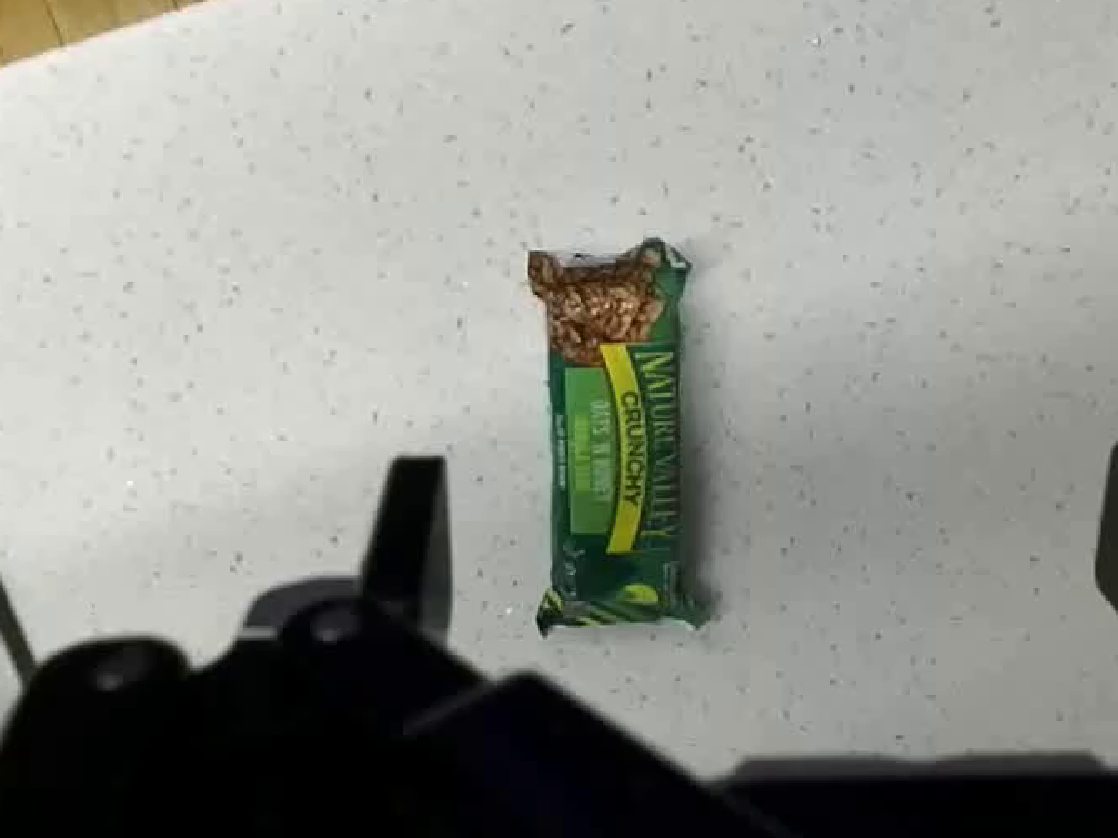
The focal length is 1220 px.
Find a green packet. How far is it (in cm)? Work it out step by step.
Position in the image: (613, 297)
Opposite edges: (604, 257), (621, 622)
Apparent size = √((621 - 604)² + (622 - 257)²) = 365 px
Physical size ≈ 11.6 cm
Depth = focal length · physical size / apparent size = 1220 · 11.6 / 365 = 38.8 cm
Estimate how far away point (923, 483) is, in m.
0.40
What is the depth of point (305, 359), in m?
0.38
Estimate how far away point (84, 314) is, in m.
0.38
